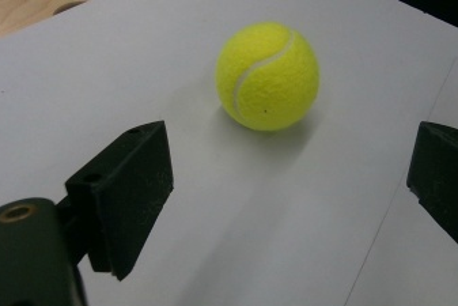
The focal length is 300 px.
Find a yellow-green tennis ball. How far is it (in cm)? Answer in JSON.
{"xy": [267, 67], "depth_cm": 16.1}
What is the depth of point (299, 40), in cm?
17.2
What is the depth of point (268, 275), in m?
0.157
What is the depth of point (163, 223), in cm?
16.3
